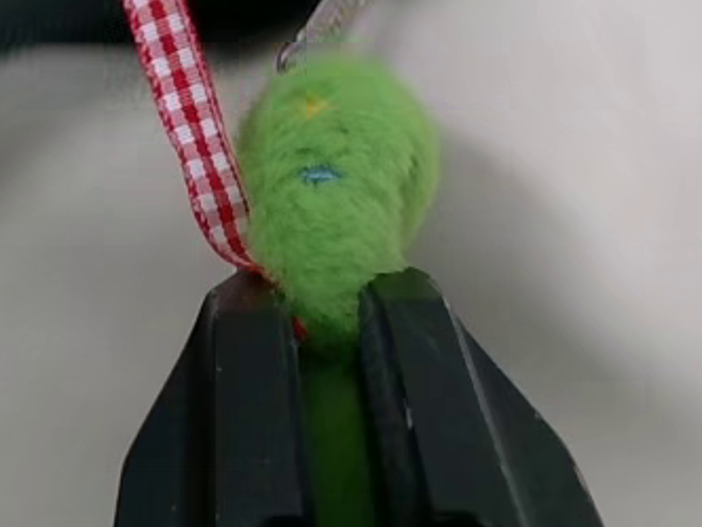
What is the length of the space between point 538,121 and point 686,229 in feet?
0.085

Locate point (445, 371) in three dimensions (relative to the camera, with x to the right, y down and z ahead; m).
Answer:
(0.008, 0.009, 0.073)

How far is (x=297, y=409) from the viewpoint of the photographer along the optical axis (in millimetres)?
70

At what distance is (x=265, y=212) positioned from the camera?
8.8 centimetres

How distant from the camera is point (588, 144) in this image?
128 millimetres

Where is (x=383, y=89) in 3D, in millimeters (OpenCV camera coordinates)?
(4, -20, 99)

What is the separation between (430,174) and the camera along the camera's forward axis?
10.4cm

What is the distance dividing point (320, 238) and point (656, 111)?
0.230 feet

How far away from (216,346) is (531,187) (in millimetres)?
67

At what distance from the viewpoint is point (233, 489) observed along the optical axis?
2.49 inches

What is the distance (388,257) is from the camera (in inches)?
3.36

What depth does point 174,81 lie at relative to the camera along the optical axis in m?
0.093

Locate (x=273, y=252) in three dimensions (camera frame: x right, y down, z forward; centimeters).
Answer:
(-0.8, -0.1, 8.6)

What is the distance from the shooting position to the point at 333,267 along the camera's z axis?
83 millimetres

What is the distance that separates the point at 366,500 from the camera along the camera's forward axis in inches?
2.78
